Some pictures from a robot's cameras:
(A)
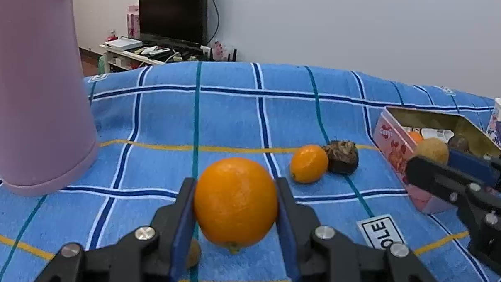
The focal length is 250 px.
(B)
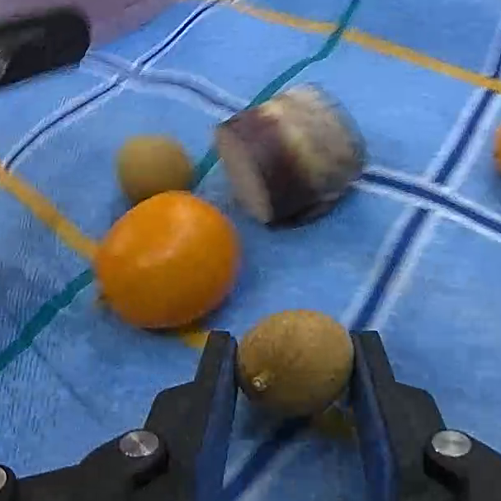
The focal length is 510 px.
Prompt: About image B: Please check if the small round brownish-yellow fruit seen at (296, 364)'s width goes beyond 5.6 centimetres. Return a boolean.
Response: False

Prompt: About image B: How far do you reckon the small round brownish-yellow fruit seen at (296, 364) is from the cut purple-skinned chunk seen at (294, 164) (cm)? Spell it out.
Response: Six centimetres

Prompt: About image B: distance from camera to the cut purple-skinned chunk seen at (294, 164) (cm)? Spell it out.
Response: Fifteen centimetres

